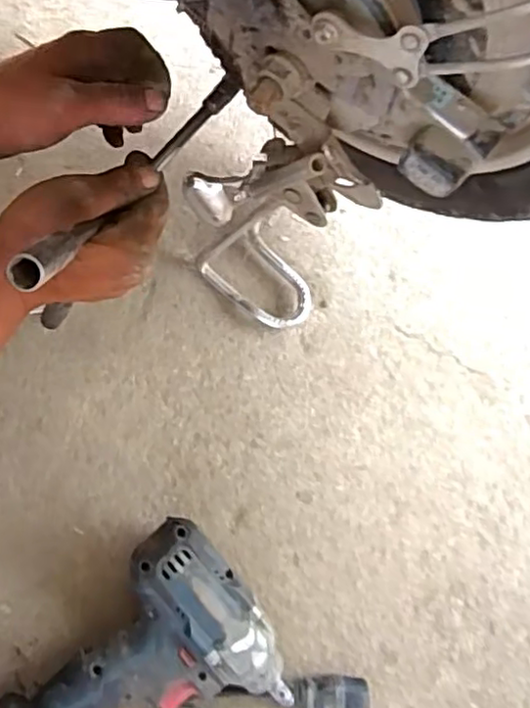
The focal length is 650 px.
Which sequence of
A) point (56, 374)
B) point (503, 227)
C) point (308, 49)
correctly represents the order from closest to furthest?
point (308, 49), point (56, 374), point (503, 227)

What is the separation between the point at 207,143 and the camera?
0.560 meters

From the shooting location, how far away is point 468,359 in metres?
0.576

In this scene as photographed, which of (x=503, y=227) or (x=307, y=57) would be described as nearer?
(x=307, y=57)

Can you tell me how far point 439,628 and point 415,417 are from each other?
0.155m

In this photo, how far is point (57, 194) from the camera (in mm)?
331

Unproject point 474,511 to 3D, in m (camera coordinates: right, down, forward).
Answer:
(0.157, 0.119, 0.555)

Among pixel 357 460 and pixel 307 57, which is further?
pixel 357 460

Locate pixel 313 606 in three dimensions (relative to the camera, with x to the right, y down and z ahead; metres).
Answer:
(0.031, 0.187, 0.523)

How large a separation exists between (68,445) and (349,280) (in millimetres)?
271

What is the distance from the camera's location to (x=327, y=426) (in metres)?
0.545

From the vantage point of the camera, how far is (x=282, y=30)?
316mm

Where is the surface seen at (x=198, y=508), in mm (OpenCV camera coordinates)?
(-55, 118, 518)

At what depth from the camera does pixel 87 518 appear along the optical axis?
0.499m

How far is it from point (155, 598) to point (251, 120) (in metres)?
0.403

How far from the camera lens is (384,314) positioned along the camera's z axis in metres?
0.570

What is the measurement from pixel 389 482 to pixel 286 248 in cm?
20.7

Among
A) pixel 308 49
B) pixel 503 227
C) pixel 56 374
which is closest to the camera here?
pixel 308 49

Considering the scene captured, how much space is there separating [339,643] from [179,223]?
0.351 m

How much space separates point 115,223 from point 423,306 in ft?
1.022

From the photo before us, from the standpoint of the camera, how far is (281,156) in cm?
39.6

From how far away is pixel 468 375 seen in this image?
57.3 centimetres

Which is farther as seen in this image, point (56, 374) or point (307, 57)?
point (56, 374)
